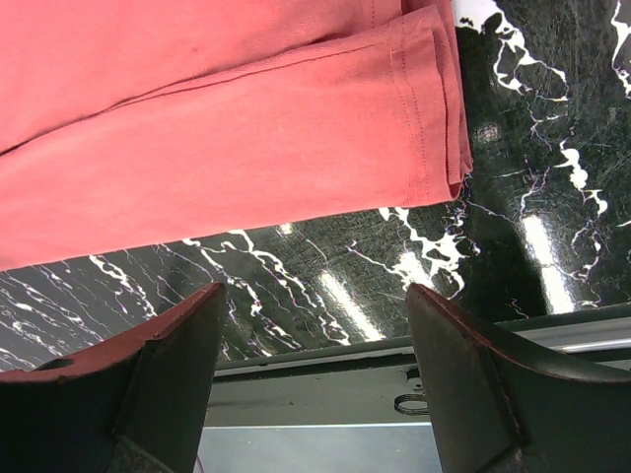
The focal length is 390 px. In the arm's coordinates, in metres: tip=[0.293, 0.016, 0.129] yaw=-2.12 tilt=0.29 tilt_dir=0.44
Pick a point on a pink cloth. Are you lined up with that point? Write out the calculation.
Pink cloth: at (318, 108)
Spot straight below the gripper: (362, 152)
Gap right in the picture ≈ -0.026 m
Gap up in the picture ≈ 0.026 m
Picture right, in the arm's axes = (cos(yaw), sin(yaw)) = (cos(-2.12), sin(-2.12)) = (-0.522, -0.853)
Picture up, in the arm's axes = (-sin(yaw), cos(yaw)) = (0.853, -0.522)
Move = gap right × picture right + gap up × picture up = -0.026 × (-0.522, -0.853) + 0.026 × (0.853, -0.522) = (0.036, 0.009) m
Target = tip + move = (0.293, 0.016) + (0.036, 0.009) = (0.329, 0.025) m
Length of the move = √(0.036² + 0.009²) = 0.037 m
Lined up (within 0.02 m)? 0.037 ≥ 0.02, so no
